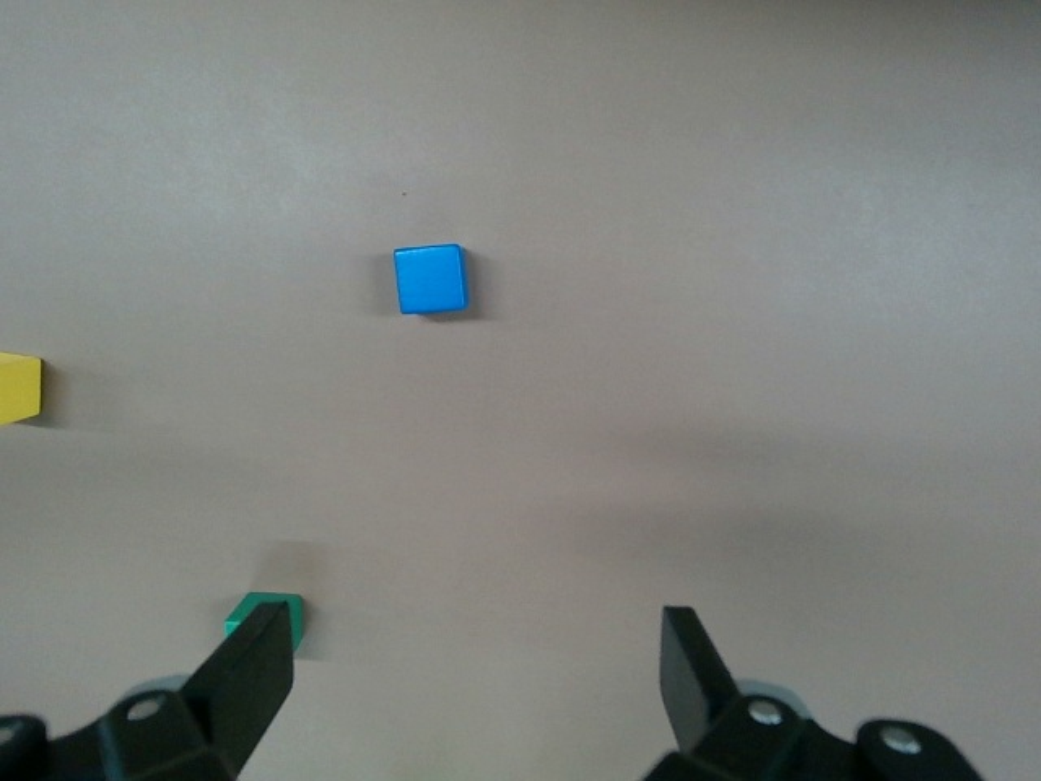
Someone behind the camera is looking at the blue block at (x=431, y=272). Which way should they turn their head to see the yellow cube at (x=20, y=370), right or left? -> left
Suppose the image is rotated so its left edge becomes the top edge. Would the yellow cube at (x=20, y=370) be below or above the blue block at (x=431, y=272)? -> above
